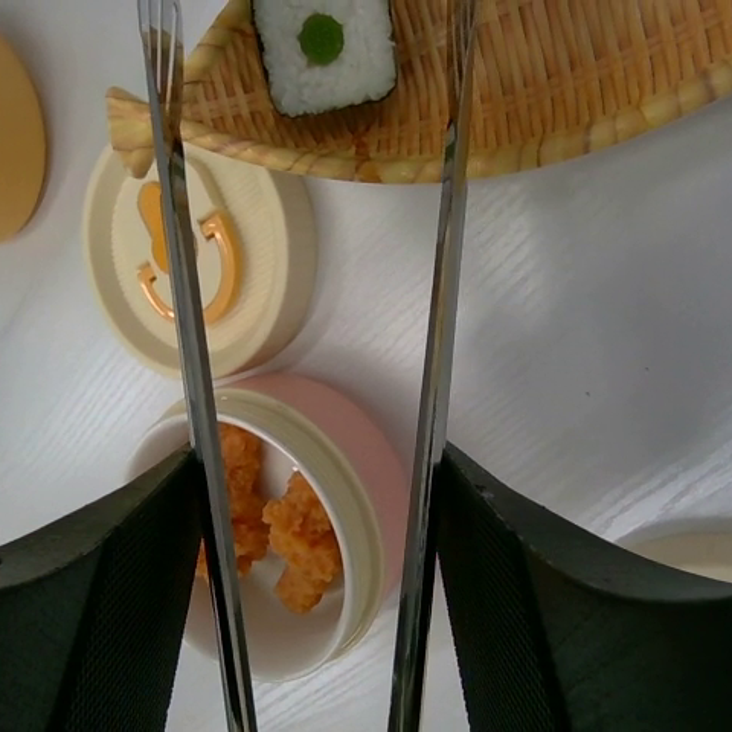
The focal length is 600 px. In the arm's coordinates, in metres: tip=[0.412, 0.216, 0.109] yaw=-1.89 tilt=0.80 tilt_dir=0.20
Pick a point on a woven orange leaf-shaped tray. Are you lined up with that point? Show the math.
Woven orange leaf-shaped tray: pixel (575, 92)
Going straight down, the gripper lands at: (426, 383)
Error right in the picture ≈ 0.047 m
Error up in the picture ≈ 0.096 m
Picture right, in the arm's axes = (cos(yaw), sin(yaw)) = (cos(-1.89), sin(-1.89)) = (-0.314, -0.949)
Picture up, in the arm's axes = (-sin(yaw), cos(yaw)) = (0.949, -0.314)
Move = error right × picture right + error up × picture up = 0.047 × (-0.314, -0.949) + 0.096 × (0.949, -0.314) = (0.076, -0.075) m
Goal = tip + move = (0.412, 0.216) + (0.076, -0.075) = (0.488, 0.141) m
Distance to move = √(0.076² + (-0.075)²) = 0.107 m
Lined up (within 0.02 m)? 0.107 ≥ 0.02, so no
